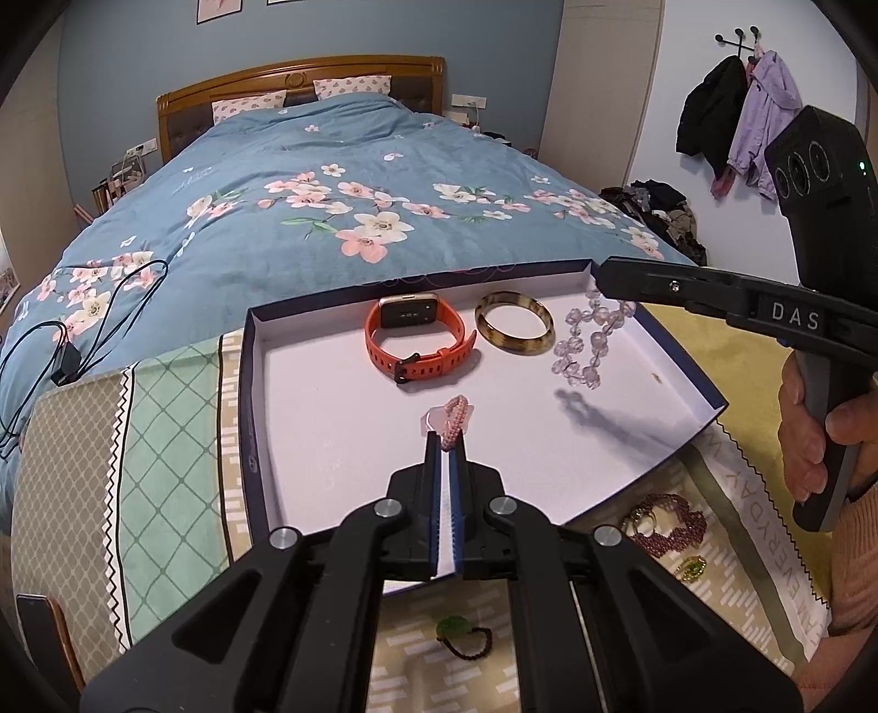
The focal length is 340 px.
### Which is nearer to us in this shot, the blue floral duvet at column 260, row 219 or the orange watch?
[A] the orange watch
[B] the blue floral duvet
[A] the orange watch

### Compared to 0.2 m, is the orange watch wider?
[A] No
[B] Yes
[A] No

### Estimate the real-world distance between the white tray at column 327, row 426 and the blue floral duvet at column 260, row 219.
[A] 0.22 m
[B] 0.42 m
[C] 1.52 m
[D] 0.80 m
[B] 0.42 m

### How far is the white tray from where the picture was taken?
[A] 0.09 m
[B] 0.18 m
[B] 0.18 m

